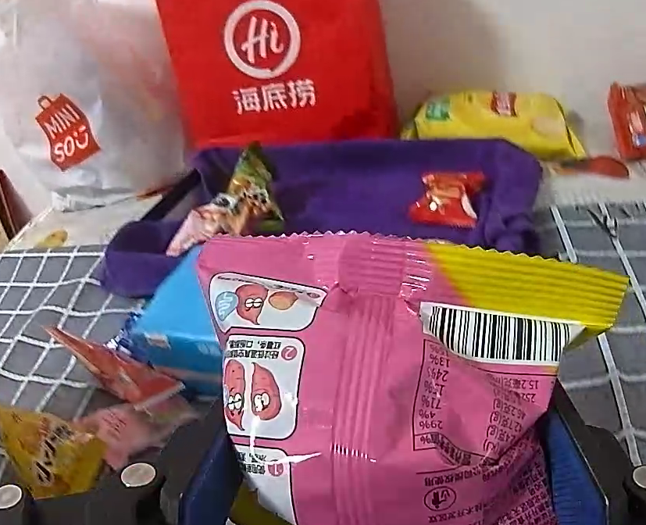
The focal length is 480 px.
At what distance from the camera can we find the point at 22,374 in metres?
0.341

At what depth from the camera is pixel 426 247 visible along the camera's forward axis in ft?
0.352

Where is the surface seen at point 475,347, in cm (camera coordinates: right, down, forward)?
(3.1, 1.8, 9.4)

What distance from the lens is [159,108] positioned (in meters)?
0.541

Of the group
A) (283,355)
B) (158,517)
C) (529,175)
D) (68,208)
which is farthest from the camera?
(68,208)

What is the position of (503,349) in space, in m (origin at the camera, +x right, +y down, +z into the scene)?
(0.037, 0.018, 0.094)

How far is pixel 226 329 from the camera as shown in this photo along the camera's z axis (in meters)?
0.103

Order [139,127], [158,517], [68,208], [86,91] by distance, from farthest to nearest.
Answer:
[68,208], [139,127], [86,91], [158,517]

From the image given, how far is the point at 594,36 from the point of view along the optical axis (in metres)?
0.458

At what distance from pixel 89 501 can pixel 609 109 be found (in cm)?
59.3

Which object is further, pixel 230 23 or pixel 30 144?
pixel 30 144

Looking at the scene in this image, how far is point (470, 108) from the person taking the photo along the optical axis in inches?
18.78

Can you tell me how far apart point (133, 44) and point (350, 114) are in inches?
11.71

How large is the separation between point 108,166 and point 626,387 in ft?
1.866

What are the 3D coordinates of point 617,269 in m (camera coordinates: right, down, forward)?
(0.207, 0.005, 0.295)

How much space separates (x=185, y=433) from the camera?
92 millimetres

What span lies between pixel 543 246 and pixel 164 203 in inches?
14.00

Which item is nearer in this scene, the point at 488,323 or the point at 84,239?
the point at 488,323

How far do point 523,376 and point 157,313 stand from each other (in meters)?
0.236

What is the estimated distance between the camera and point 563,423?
8.5cm

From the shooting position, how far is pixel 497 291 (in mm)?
99

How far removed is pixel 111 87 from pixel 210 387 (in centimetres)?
38.2

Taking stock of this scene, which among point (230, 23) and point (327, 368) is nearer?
point (327, 368)
